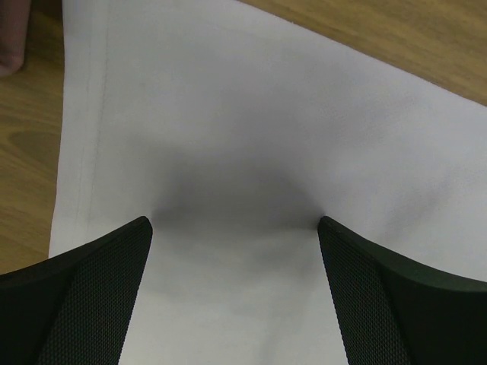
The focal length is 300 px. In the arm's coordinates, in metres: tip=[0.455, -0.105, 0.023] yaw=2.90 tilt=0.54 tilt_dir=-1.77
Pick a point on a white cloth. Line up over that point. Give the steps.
White cloth: at (221, 122)
Spot straight below the gripper: (233, 219)
Offset right in the image ≈ -0.005 m
Offset up in the image ≈ 0.050 m
Image right, in the arm's axes = (cos(yaw), sin(yaw)) = (cos(2.90), sin(2.90)) = (-0.971, 0.239)
Image up, in the arm's axes = (-sin(yaw), cos(yaw)) = (-0.239, -0.971)
Move = offset right * image right + offset up * image up = -0.005 * (-0.971, 0.239) + 0.050 * (-0.239, -0.971) = (-0.007, -0.050) m
New position = tip + move = (0.455, -0.105) + (-0.007, -0.050) = (0.448, -0.155) m
Length of the move = sqrt((-0.007)^2 + (-0.050)^2) = 0.050 m
Lined up before moving (within 0.02 m)? 0.050 >= 0.02, so no
